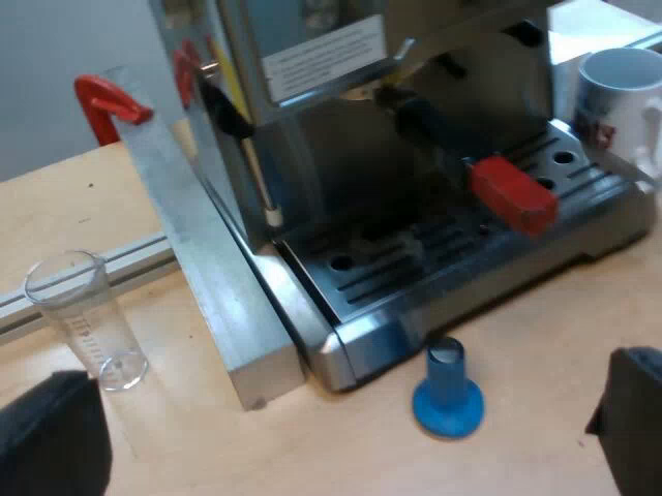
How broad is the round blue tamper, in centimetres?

The round blue tamper is approximately 4.4 centimetres in width.

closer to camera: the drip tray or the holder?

Comparing the drip tray with the holder, the nearer to the camera is the holder.

